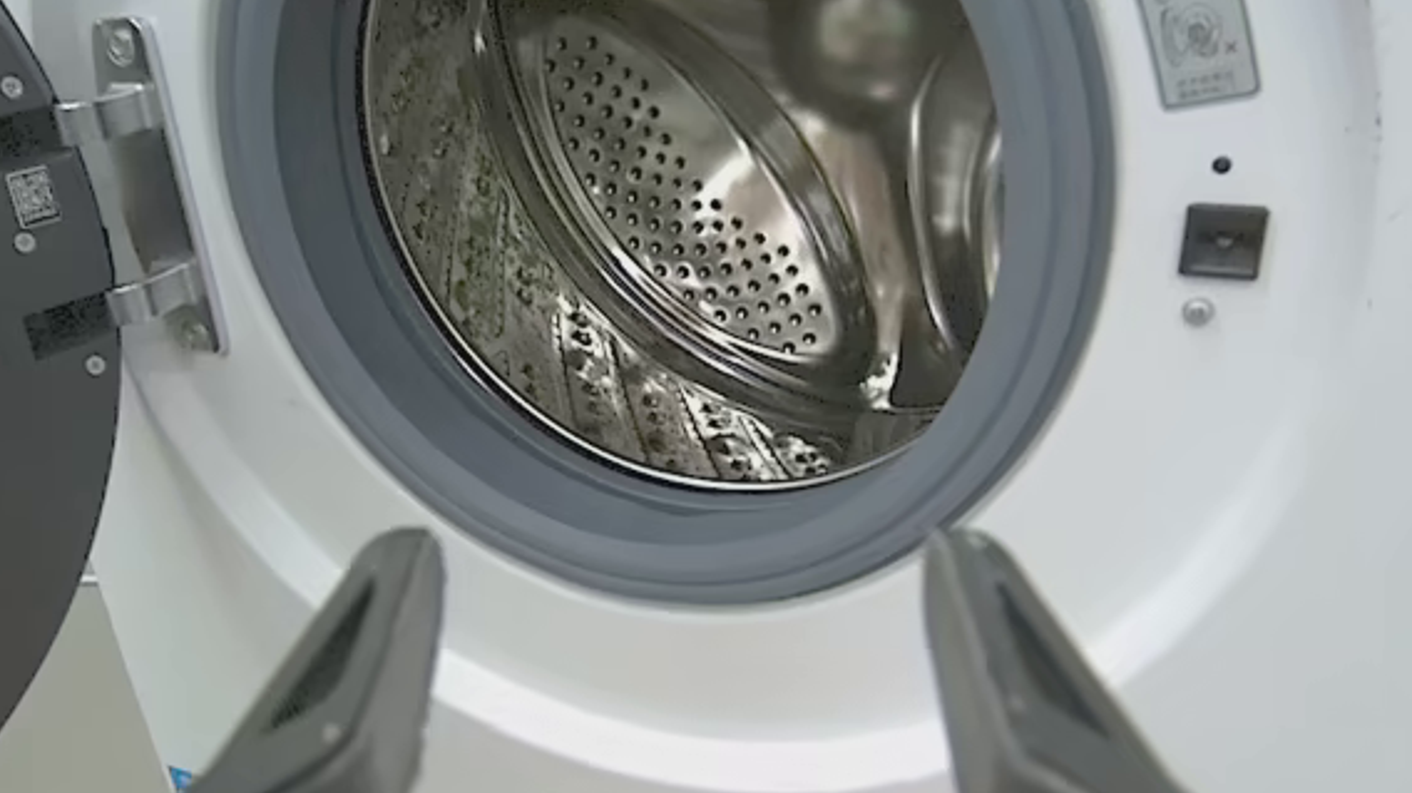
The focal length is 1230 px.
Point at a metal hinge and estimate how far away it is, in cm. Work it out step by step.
Location: (110, 128)
Endpoints: (92, 32), (164, 329)
Span in pixels = sqrt((164 - 92)^2 + (329 - 32)^2) = 306 px
Actual span: about 12.4 cm
Distance from the camera = focal length * actual span / span in pixels = 1230 * 12.4 / 306 = 49.8 cm
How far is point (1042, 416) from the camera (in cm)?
42.3
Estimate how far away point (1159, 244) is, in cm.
37.8
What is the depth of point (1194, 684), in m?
0.423
